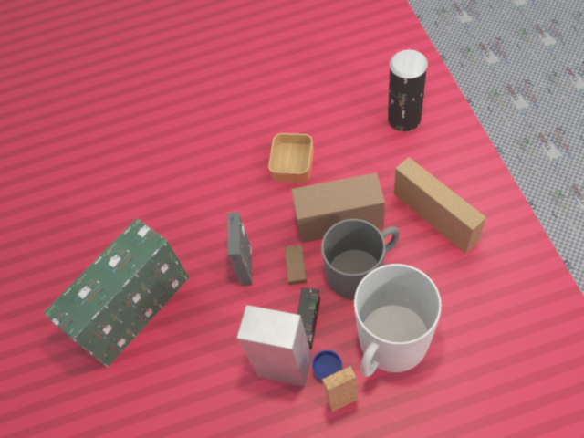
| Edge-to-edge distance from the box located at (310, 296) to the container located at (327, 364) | 0.013 metres |
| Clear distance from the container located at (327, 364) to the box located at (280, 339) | 0.004 metres |
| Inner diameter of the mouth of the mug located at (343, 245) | 0.078 metres |
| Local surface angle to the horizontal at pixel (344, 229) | 90° |
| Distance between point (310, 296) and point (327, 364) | 0.092 metres |
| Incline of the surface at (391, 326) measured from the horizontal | 0° |
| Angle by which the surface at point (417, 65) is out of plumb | 89° |
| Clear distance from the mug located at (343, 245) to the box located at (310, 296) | 0.020 metres |
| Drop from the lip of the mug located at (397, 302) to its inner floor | 0.119 metres |
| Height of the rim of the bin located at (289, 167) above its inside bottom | 0.024 metres |
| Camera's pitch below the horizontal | 60° |
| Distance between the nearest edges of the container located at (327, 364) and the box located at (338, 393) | 0.019 metres |
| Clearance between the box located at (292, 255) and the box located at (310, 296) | 0.021 metres |
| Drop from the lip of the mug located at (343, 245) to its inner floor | 0.084 metres |
